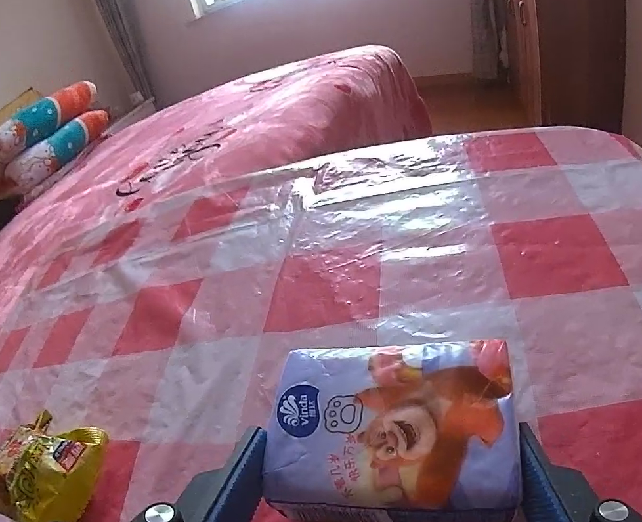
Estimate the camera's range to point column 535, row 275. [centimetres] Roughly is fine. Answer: 16 cm from the camera.
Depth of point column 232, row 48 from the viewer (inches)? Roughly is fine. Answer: About 95 in.
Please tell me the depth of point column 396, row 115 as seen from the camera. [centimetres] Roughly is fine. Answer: Around 122 cm.
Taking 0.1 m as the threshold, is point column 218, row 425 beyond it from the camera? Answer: yes
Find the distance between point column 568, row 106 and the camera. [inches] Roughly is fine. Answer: 45 in or so.
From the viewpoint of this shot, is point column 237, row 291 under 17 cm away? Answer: no
